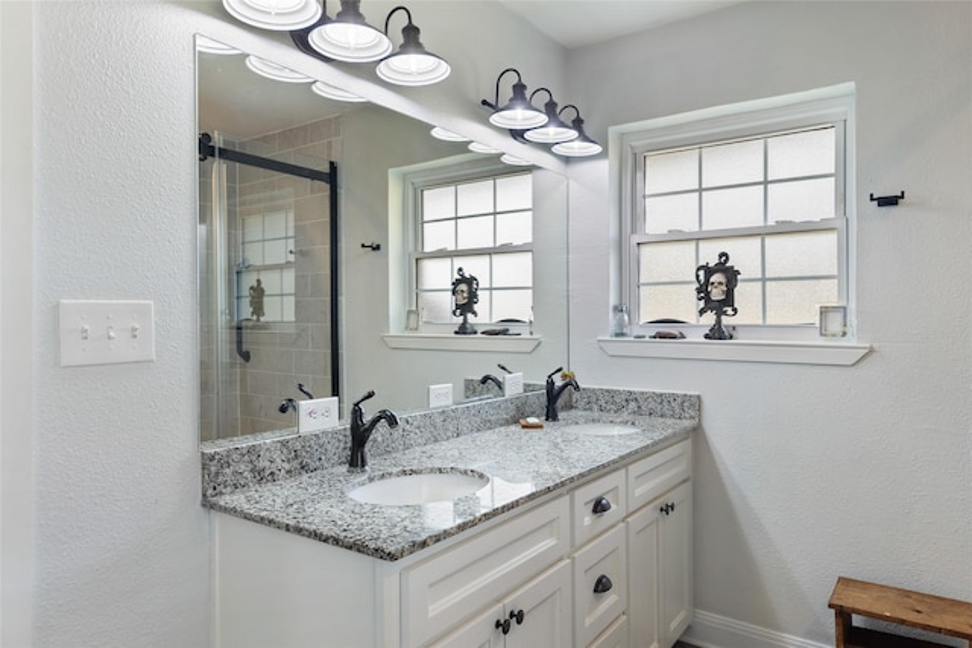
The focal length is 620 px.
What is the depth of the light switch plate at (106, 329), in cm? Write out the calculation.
Edge pixels: (58, 333), (155, 333)
Actual size ≈ 18.9 cm
Apparent size = 155 - 58 = 97 px
Depth = focal length · actual size / apparent size = 620 · 18.9 / 97 = 120.8 cm
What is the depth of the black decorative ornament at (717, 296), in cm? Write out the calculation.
Edge pixels: (720, 252), (719, 340)
Actual size ≈ 34.6 cm
Apparent size = √((720 - 719)² + (340 - 252)²) = 88 px
Depth = focal length · actual size / apparent size = 620 · 34.6 / 88 = 243.8 cm
